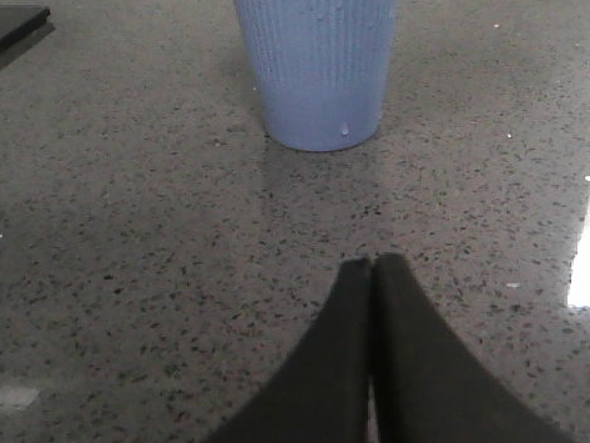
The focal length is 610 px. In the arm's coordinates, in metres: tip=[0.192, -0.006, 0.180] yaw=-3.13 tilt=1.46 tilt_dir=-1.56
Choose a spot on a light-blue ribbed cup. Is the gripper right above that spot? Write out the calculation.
Light-blue ribbed cup: pixel (312, 13)
Going straight down, the gripper lands: below the image
Gap right in the image ≈ -0.023 m
Gap up in the image ≈ 0.145 m
Image right, in the arm's axes = (cos(yaw), sin(yaw)) = (cos(-3.13), sin(-3.13)) = (-1.000, -0.012)
Image up, in the arm's axes = (-sin(yaw), cos(yaw)) = (0.012, -1.000)
Move = gap right × image right + gap up × image up = -0.023 × (-1.000, -0.012) + 0.145 × (0.012, -1.000) = (0.025, -0.145) m
Goal = tip + move = (0.192, -0.006) + (0.025, -0.145) = (0.217, -0.151) m
Distance to move = √(0.025² + (-0.145)²) = 0.147 m
Lined up (within 0.02 m)? 0.147 ≥ 0.02, so no
